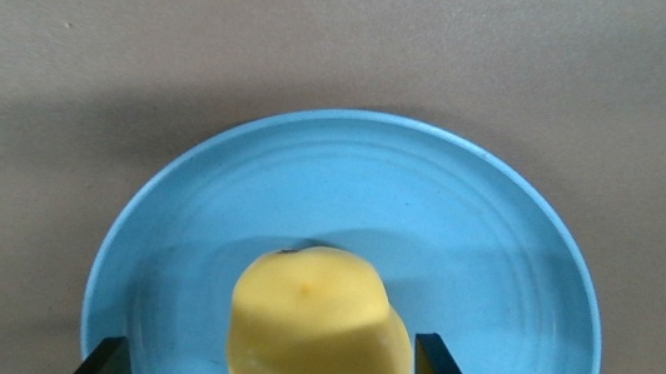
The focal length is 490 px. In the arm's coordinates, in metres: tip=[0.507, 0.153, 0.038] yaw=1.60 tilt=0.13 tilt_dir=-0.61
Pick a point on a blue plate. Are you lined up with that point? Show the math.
Blue plate: at (503, 235)
Going straight down, the gripper lands at: (273, 350)
Gap right in the picture ~ 0.082 m
Gap up in the picture ~ 0.033 m
Picture right, in the arm's axes = (cos(yaw), sin(yaw)) = (cos(1.60), sin(1.60)) = (-0.029, 1.000)
Picture up, in the arm's axes = (-sin(yaw), cos(yaw)) = (-1.000, -0.029)
Move = gap right * picture right + gap up * picture up = 0.082 * (-0.029, 1.000) + 0.033 * (-1.000, -0.029) = (-0.035, 0.081) m
New position = tip + move = (0.507, 0.153) + (-0.035, 0.081) = (0.472, 0.234) m
Distance to move = sqrt((-0.035)**2 + 0.081**2) = 0.088 m
Lined up (within 0.02 m)? 0.088 >= 0.02, so no
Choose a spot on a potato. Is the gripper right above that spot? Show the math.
Potato: at (322, 360)
Going straight down, the gripper lands at: (273, 350)
Gap right in the picture ~ 0.017 m
Gap up in the picture ~ 0.005 m (measured in the arm's xy plane; from this camera angle, the point appears below the landing spot)
Picture right, in the arm's axes = (cos(yaw), sin(yaw)) = (cos(1.60), sin(1.60)) = (-0.029, 1.000)
Picture up, in the arm's axes = (-sin(yaw), cos(yaw)) = (-1.000, -0.029)
Move = gap right * picture right + gap up * picture up = 0.017 * (-0.029, 1.000) + 0.005 * (-1.000, -0.029) = (-0.005, 0.017) m
New position = tip + move = (0.507, 0.153) + (-0.005, 0.017) = (0.502, 0.170) m
Distance to move = sqrt((-0.005)**2 + 0.017**2) = 0.018 m
Lined up (within 0.02 m)? 0.018 < 0.02, so yes
